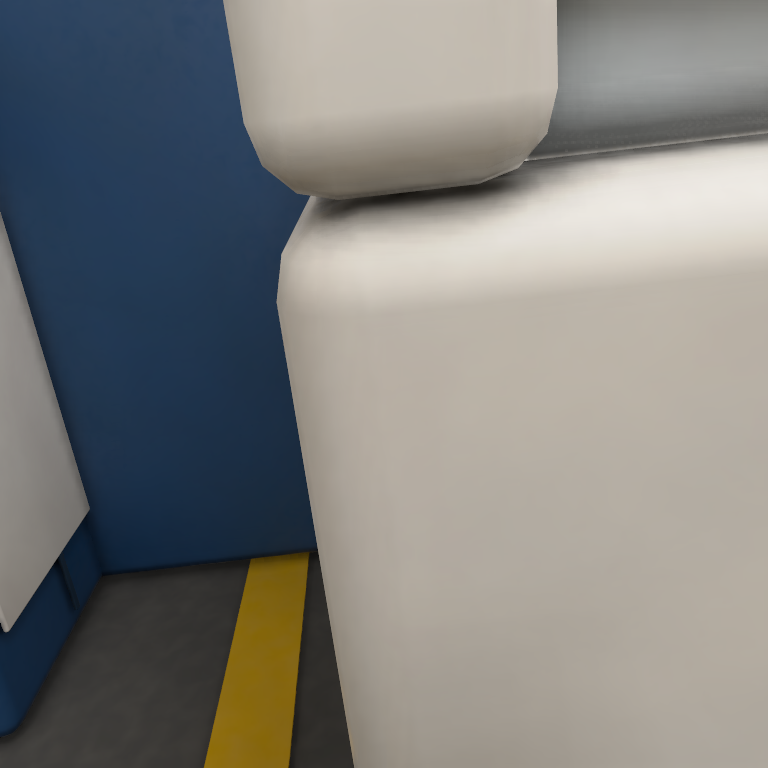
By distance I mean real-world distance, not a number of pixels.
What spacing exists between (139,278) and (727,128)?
3.572 ft

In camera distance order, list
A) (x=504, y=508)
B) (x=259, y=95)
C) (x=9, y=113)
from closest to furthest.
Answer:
(x=259, y=95) → (x=504, y=508) → (x=9, y=113)

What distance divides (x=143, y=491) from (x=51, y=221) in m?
0.56

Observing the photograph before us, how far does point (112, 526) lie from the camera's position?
4.820 feet

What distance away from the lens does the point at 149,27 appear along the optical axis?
113.5 centimetres

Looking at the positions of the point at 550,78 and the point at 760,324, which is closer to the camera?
the point at 550,78

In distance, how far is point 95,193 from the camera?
1.23 metres

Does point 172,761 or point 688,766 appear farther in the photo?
point 172,761

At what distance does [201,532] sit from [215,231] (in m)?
0.64

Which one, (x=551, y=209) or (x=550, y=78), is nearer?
(x=550, y=78)

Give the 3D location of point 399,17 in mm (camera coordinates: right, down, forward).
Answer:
(6, -148, 281)

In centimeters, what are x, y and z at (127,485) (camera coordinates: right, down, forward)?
(-53.0, 21.0, 143.6)

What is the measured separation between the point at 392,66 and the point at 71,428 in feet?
4.21

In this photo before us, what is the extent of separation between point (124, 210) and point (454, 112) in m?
1.08

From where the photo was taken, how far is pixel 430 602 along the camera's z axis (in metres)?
0.39

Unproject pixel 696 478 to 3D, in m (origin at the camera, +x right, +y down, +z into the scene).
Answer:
(0.164, 0.050, 0.365)

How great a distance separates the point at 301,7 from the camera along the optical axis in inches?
10.98

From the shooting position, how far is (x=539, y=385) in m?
0.34

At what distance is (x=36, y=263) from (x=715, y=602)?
1244 millimetres

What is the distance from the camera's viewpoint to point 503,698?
41.4 centimetres

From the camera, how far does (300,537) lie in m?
1.50

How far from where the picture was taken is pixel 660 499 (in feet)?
1.21

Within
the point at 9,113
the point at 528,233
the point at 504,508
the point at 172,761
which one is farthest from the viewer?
the point at 9,113
